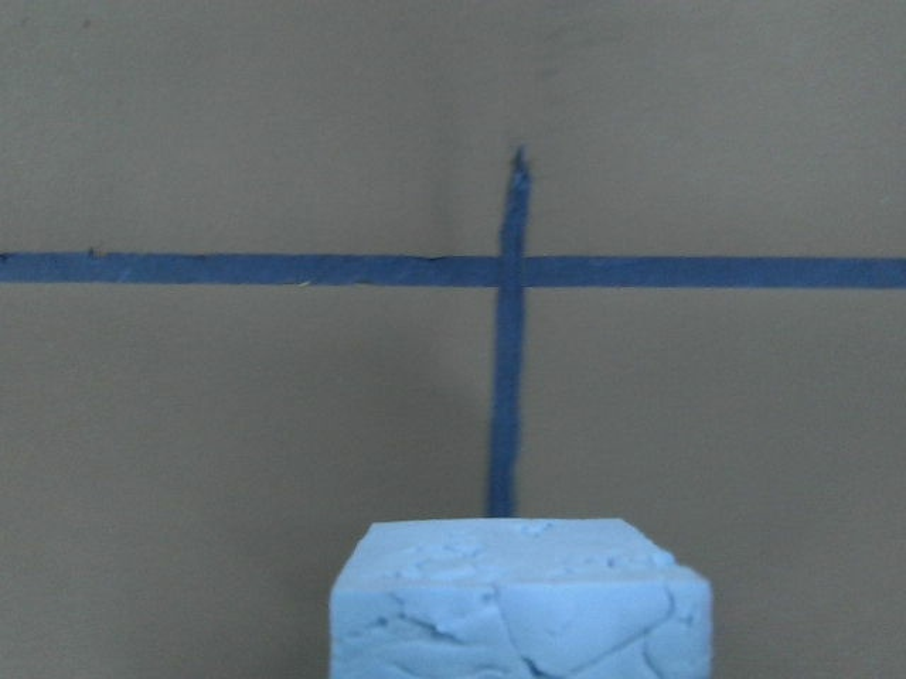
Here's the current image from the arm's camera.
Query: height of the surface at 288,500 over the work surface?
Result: approx. 0.0 centimetres
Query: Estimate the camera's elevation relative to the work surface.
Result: approx. 21.2 centimetres
